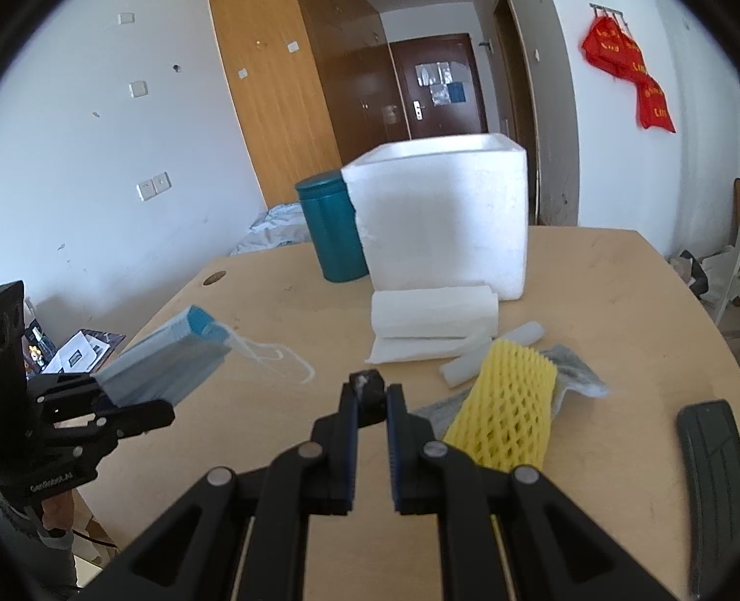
(1) Depth check: which is nearer the camera, pixel column 428, row 302 or pixel column 124, row 325?
Solution: Pixel column 428, row 302 sits closer.
(2) From the camera's viewpoint, is pixel column 349, row 462 closer in than pixel column 218, row 134? Write 1 for yes and 0 for no.
Solution: 1
(3) Distance, pixel column 124, row 325 to pixel column 434, row 399? No need to be exact.
Solution: Around 125 cm.
(4) I'd like to know the distance between pixel column 381, row 105 and pixel column 259, row 69. No need to be exact.
Solution: Roughly 141 cm.
(5) In terms of depth, which comes first from the camera: pixel column 259, row 69 or pixel column 381, row 105?
Solution: Closer: pixel column 259, row 69
